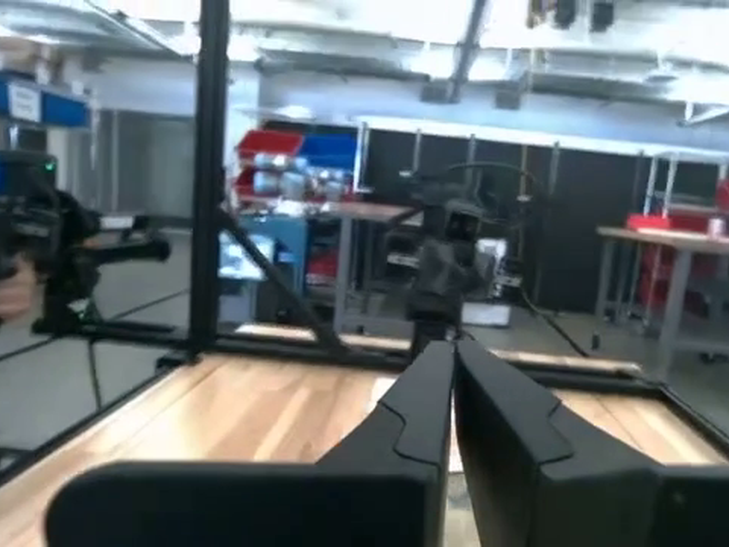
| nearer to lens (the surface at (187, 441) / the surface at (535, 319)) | surface at (187, 441) |
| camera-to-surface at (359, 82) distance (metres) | 4.75 |
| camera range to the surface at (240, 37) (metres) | 4.67 |
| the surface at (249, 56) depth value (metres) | 4.77 |
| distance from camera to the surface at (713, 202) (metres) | 3.63 |
